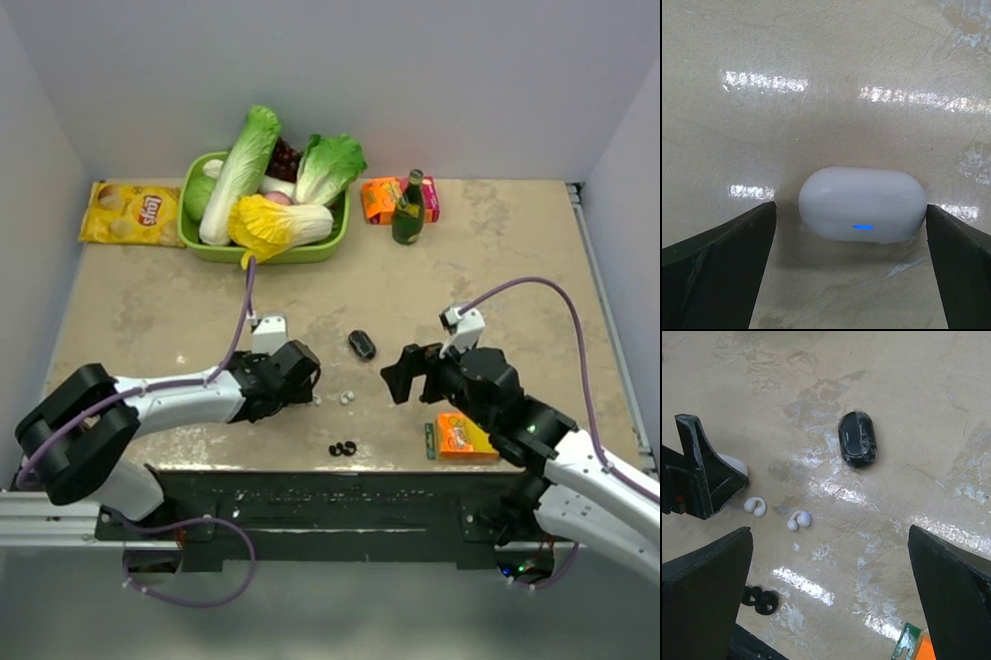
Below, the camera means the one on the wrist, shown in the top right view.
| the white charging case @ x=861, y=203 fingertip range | 0.019 meters |
